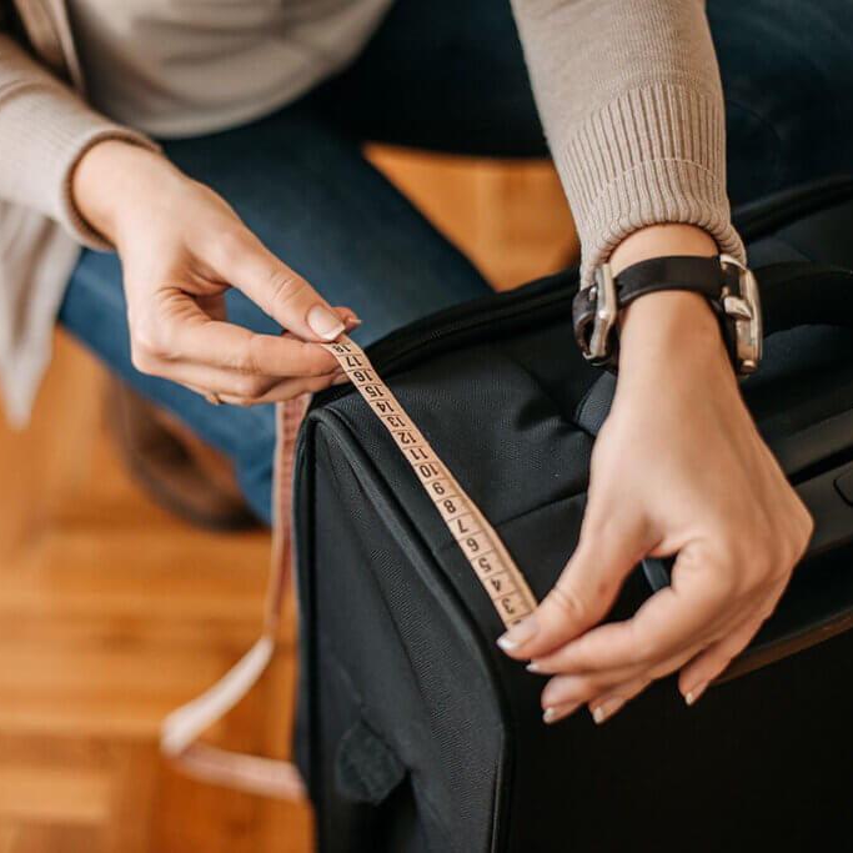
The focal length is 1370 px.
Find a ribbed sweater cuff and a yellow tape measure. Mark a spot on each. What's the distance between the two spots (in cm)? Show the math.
Ribbed sweater cuff: pixel (648, 169), depth ≈ 58.5 cm
Yellow tape measure: pixel (442, 488), depth ≈ 53.4 cm
Offset across the image ≈ 16.4 cm
Depth offset = 58.5 − 53.4 = 5.1 cm
Distance = √(offset across the image² + depth offset²) = √(16.4² + 5.1²) = 17.2 cm
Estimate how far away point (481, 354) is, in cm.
58.7
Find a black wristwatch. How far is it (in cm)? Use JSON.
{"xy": [672, 276], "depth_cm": 54.4}
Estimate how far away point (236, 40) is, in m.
0.739
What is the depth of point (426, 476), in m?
0.535
